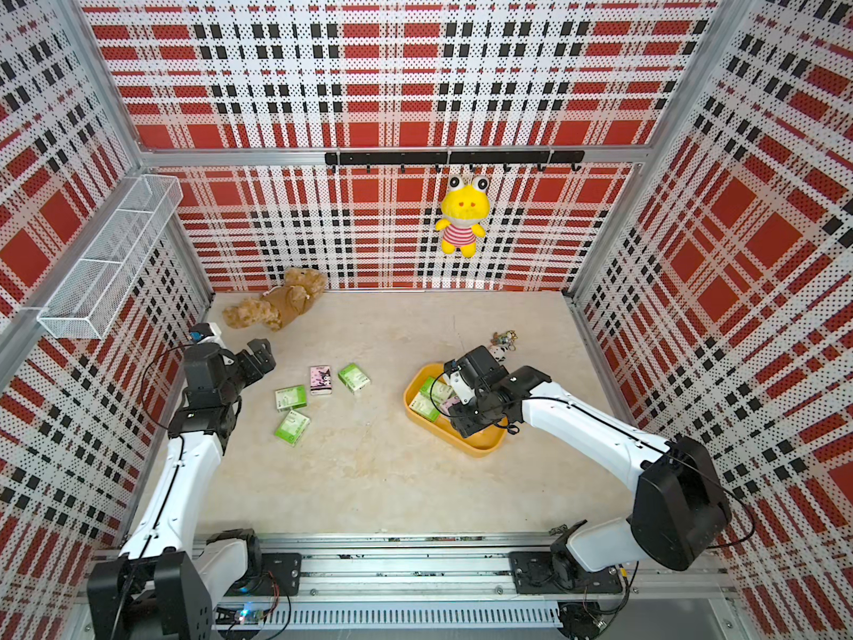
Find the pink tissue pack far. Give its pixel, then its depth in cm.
(320, 377), 101.2 cm
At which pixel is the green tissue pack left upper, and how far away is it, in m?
(292, 397), 0.973 m
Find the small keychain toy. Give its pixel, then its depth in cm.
(509, 337), 110.5 cm
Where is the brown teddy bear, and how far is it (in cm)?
(300, 288), 106.9 cm
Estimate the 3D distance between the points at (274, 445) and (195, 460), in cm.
42.0
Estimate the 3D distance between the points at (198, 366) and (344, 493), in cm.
44.8
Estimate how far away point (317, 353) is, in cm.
110.3
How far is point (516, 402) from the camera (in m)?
0.593
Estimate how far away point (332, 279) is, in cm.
127.3
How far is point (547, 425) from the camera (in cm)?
56.7
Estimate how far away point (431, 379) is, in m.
1.001
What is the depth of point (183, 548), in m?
0.423
